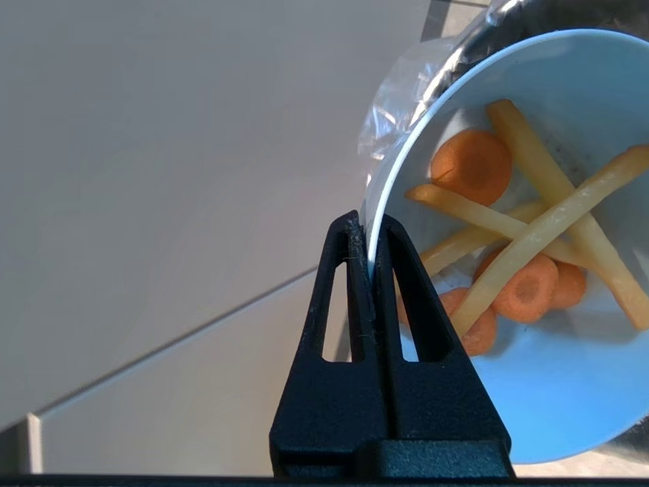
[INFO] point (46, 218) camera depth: 142 mm
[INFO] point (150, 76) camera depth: 185 mm
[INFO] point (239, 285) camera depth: 264 mm
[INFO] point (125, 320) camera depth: 194 mm
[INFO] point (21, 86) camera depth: 146 mm
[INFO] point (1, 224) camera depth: 131 mm
